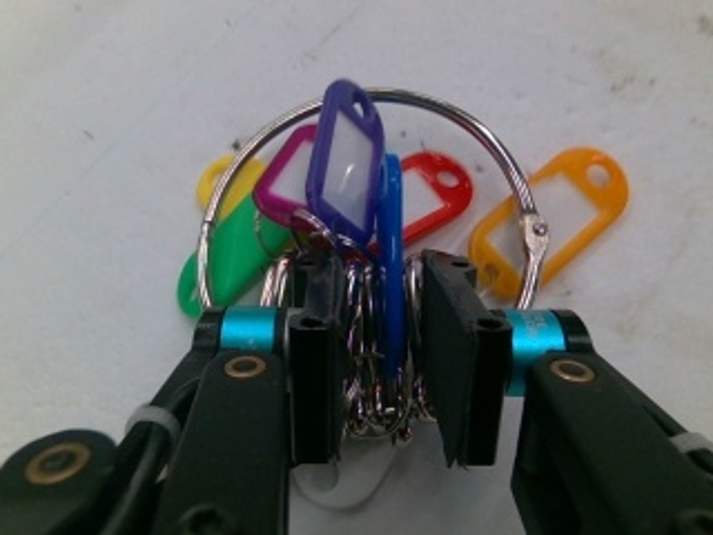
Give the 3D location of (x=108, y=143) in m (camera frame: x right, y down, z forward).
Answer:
(-0.086, -0.043, 0.163)

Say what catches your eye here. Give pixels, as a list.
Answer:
- metal ring [442,123]

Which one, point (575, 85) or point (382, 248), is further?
point (575, 85)

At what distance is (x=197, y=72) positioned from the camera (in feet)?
0.56

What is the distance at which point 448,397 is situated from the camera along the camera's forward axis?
0.267ft

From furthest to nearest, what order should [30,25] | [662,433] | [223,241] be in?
1. [30,25]
2. [223,241]
3. [662,433]

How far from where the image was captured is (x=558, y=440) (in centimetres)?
6.2

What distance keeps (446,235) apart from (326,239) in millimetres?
50

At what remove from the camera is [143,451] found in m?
0.06

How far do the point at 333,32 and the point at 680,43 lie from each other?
108mm

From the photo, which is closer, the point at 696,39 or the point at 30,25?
the point at 696,39

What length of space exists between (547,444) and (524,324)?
20 mm

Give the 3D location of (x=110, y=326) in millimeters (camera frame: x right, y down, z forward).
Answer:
(-71, 17, 136)

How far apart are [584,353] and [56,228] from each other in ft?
0.51

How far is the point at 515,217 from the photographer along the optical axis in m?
0.13

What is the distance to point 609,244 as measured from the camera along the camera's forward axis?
0.413 feet

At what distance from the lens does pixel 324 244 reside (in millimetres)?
94

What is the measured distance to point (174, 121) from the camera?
16.3 cm
